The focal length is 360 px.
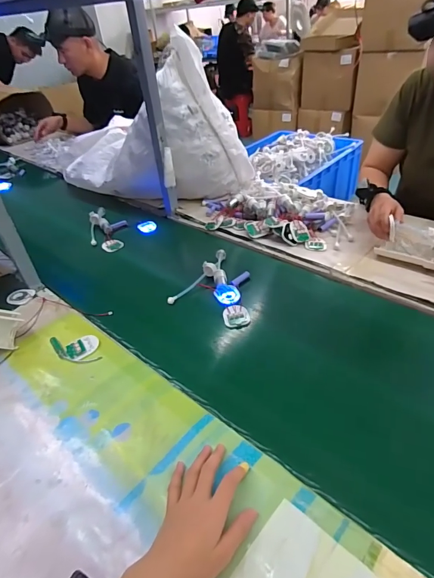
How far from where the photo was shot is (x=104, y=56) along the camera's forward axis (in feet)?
5.524

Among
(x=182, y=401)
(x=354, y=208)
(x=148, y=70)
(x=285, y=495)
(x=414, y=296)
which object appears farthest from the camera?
(x=354, y=208)

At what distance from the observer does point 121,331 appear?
72.7cm

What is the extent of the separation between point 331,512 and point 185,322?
17.63 inches

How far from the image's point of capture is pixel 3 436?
55.6cm

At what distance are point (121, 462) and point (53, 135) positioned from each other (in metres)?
1.888

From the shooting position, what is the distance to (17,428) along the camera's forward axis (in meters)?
0.564

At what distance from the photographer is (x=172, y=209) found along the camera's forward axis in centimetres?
109.1

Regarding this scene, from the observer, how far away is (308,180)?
4.242ft

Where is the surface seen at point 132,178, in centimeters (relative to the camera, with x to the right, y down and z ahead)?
(-26.9, -35.0, 114.5)

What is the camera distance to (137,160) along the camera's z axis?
1.099m

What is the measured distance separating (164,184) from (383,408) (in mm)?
806

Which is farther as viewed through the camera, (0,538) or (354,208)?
(354,208)

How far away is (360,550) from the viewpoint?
1.268 feet

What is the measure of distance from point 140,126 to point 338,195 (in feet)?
2.805

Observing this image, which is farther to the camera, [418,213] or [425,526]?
[418,213]

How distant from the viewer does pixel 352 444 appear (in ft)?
1.725

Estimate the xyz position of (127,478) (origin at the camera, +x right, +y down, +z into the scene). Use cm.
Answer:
(-11.9, 25.1, 48.0)

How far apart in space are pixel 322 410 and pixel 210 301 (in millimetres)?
349

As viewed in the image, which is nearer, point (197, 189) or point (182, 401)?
point (182, 401)

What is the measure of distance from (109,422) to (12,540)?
172mm

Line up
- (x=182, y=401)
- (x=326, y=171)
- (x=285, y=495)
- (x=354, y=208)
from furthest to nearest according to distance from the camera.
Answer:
1. (x=326, y=171)
2. (x=354, y=208)
3. (x=182, y=401)
4. (x=285, y=495)

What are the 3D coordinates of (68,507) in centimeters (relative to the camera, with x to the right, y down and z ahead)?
(-19.0, 28.0, 46.3)
